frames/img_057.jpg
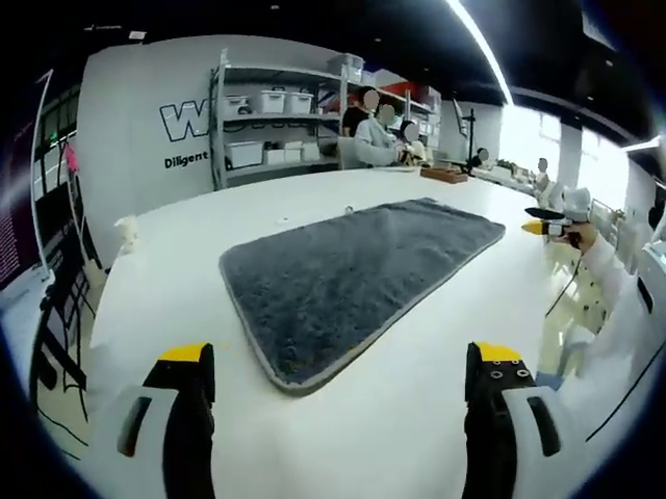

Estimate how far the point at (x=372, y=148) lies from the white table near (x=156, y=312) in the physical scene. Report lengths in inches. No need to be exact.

About 62 in

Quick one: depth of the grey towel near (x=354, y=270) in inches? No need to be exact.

About 13 in

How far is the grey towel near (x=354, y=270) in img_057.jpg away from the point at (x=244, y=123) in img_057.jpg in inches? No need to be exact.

About 106 in

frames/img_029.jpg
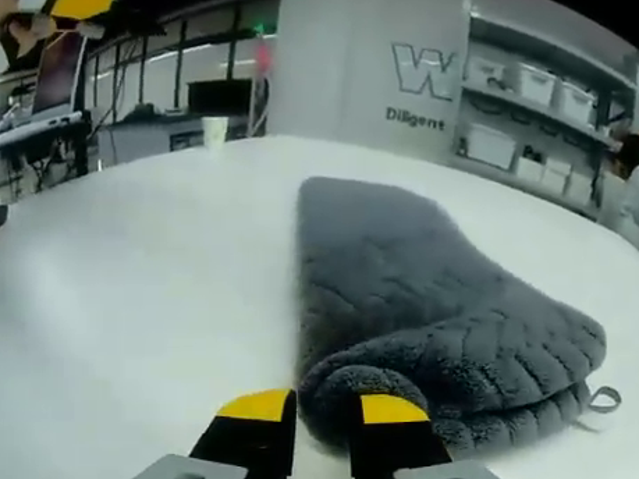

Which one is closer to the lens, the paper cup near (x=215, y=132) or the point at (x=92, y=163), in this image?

The paper cup near (x=215, y=132)

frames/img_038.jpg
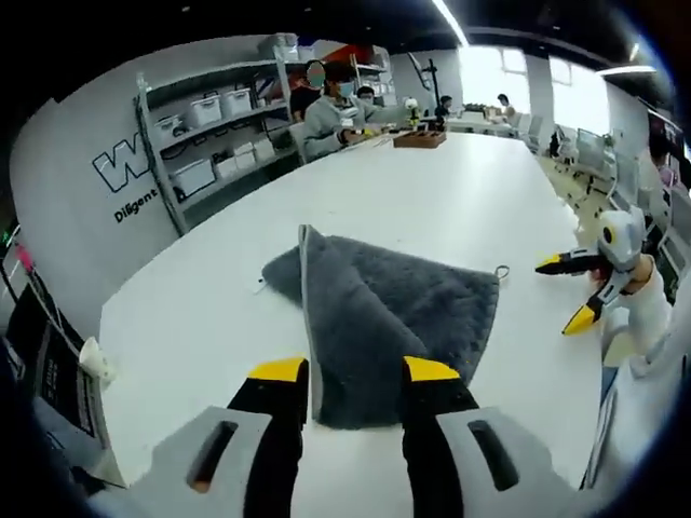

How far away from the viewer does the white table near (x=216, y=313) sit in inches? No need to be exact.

About 14 in

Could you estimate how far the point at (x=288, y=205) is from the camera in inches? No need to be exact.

About 28 in

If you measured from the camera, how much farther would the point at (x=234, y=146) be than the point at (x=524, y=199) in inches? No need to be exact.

About 70 in

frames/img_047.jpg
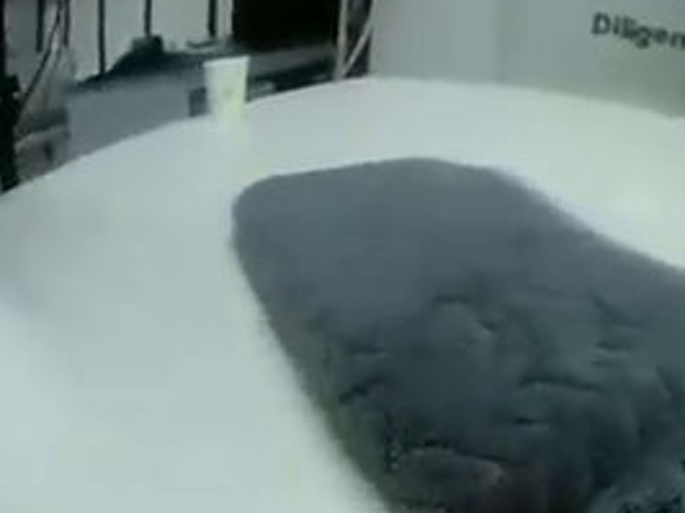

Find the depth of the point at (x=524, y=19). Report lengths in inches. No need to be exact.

About 94 in

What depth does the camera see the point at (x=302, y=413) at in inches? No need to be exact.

About 8 in

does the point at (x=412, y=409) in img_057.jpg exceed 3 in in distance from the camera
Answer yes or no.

Yes

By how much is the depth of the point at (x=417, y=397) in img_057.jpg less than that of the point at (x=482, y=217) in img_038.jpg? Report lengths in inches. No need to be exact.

12 in

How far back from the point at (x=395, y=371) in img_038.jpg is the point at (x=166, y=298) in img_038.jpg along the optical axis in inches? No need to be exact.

About 9 in

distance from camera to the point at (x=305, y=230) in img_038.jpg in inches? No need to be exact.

About 16 in

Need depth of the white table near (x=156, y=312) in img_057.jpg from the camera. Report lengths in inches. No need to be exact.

About 9 in

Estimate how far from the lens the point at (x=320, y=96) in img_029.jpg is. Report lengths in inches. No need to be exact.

About 96 in

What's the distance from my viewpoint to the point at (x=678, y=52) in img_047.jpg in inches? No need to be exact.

About 81 in

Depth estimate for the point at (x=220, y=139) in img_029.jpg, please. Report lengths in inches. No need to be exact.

About 28 in

